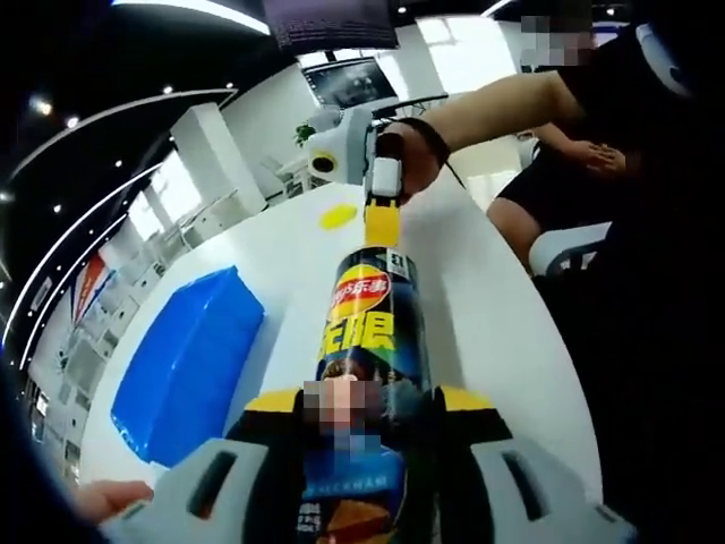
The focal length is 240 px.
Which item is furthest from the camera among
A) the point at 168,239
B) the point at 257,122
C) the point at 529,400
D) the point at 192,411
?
the point at 257,122

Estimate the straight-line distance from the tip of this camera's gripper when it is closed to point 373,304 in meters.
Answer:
0.04

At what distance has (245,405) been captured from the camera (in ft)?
0.59

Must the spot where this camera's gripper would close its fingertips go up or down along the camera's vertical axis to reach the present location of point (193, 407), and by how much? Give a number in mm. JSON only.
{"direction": "down", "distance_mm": 60}

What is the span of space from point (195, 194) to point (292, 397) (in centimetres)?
540.3

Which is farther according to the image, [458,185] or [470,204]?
[458,185]

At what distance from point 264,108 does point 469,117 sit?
5095 millimetres

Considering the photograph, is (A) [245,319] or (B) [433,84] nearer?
(A) [245,319]

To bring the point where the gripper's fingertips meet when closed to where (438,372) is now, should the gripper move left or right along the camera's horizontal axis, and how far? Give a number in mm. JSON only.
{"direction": "right", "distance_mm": 51}

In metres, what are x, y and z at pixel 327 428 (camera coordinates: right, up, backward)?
(-0.016, -0.059, -0.077)

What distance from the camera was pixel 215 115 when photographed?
2953 mm

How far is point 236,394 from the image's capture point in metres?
0.19

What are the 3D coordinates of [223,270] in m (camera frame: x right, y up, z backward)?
(-0.169, 0.007, -0.238)

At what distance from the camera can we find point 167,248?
6.028ft

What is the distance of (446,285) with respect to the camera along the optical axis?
0.21 meters

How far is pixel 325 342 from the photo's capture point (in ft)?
0.39

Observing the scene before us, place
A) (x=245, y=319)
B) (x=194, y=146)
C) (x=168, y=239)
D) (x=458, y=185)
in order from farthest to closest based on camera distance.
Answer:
1. (x=194, y=146)
2. (x=168, y=239)
3. (x=458, y=185)
4. (x=245, y=319)

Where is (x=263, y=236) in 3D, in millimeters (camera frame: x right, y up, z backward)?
(-247, 93, -510)

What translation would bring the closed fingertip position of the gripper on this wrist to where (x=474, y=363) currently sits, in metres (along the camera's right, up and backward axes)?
(0.075, -0.010, -0.023)

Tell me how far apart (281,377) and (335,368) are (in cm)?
12.8

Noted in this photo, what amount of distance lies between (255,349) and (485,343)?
228 mm

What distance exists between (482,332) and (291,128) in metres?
5.00

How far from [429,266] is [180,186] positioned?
5.63 meters

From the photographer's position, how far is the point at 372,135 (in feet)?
0.71

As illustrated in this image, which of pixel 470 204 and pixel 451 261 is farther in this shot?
pixel 470 204

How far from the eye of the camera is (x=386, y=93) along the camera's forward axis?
2.423ft

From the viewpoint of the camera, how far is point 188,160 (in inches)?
118.99
